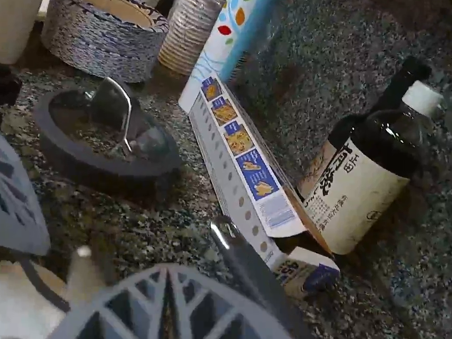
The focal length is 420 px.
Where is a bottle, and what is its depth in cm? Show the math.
Location: (378, 156)
Edge pixels: (344, 142), (403, 186)
Size in the image = sqrt((403 - 344)**2 + (186 - 142)**2) = 74 px
Real size ~ 6.6 cm
Depth = focal length * real size / size in the image = 420 * 6.6 / 74 = 37.5 cm
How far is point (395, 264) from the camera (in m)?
0.44
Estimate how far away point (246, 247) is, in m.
0.29
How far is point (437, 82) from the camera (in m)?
0.44
